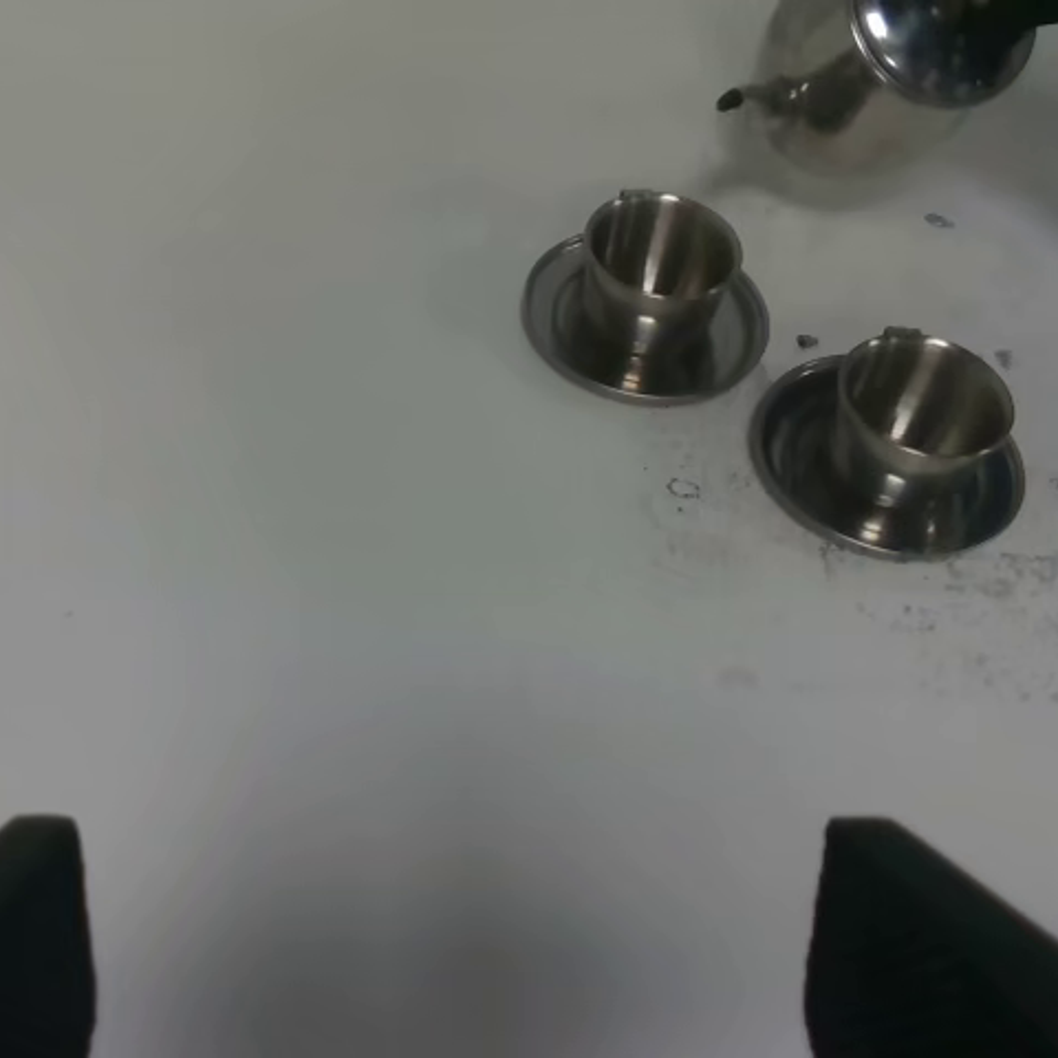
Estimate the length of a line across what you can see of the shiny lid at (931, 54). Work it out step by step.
Real size ≈ 5.8 cm
Endpoints: (867, 54), (1028, 54)
Apparent size = 1028 - 867 = 161 px
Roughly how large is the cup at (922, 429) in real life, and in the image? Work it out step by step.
Real size ≈ 5.9 cm
Endpoints: (915, 500), (933, 338)
Apparent size = √((933 - 915)² + (500 - 338)²) = 163 px
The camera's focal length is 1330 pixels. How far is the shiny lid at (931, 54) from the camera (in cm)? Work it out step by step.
Distance from the camera = focal length · real size / apparent size = 1330 · 5.8 / 161 = 47.9 cm
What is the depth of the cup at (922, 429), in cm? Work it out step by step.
Distance from the camera = focal length · real size / apparent size = 1330 · 5.9 / 163 = 48.1 cm
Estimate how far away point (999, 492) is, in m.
0.47
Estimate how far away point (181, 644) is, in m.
0.41
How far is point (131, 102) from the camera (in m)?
0.59
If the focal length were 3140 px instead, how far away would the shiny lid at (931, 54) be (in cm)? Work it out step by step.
Distance from the camera = focal length · real size / apparent size = 3140 · 5.8 / 161 = 113.1 cm
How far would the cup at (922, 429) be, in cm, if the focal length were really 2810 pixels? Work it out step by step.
Distance from the camera = focal length · real size / apparent size = 2810 · 5.9 / 163 = 101.7 cm
